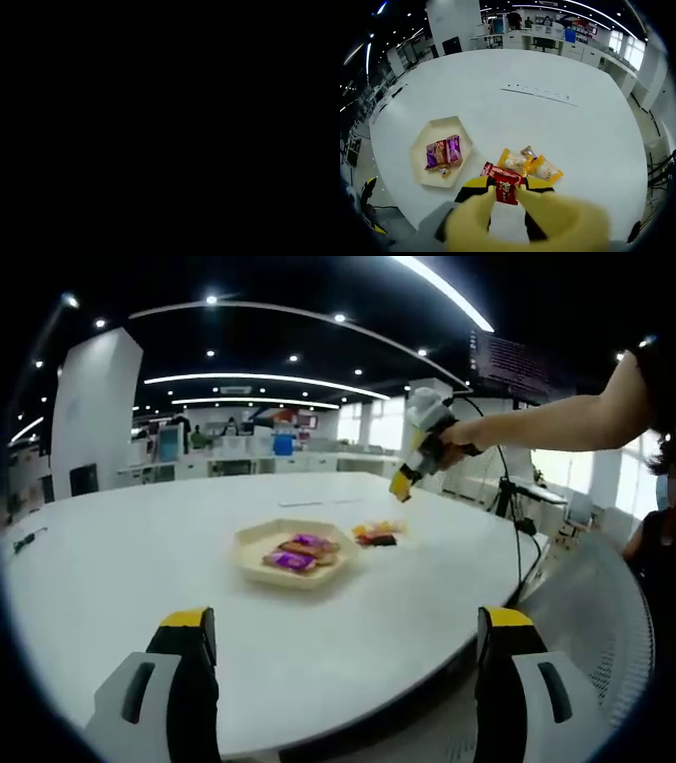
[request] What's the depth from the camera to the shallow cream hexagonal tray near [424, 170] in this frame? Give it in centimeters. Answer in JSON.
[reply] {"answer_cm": 22.4}
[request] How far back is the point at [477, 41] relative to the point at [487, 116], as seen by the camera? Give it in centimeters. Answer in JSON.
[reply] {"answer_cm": 170.3}
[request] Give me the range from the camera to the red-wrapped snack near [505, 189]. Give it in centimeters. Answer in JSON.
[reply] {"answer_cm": 10.8}
